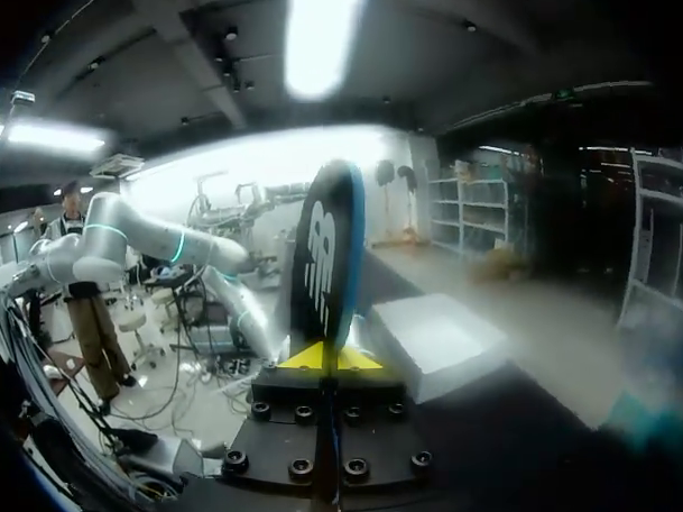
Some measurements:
(1) How far into the scene is the white box @ x=431, y=338, counting from the camera?
Solution: 1.9 feet.
(2) How far into the scene is the spot at pixel x=184, y=181, counting from the camera?
Solution: 12.7 feet.
(3) How far into the scene is the spot at pixel x=195, y=181, counting from the camera?
Solution: 6.1 feet.
(4) How far into the scene is the spot at pixel x=462, y=191, counting from the camera?
Solution: 12.2 feet.
(5) How far into the scene is the spot at pixel x=478, y=252, counting from the camera?
Solution: 9.6 feet.
(6) How far into the scene is the spot at pixel x=214, y=112, counting from the camera?
Solution: 11.9 feet.
(7) Give me the range from the camera to the spot at pixel x=371, y=323.
Solution: 2.6 feet.
(8) Can you tell if the spot at pixel x=406, y=72 is more than 16 feet away from the camera?
Solution: No.
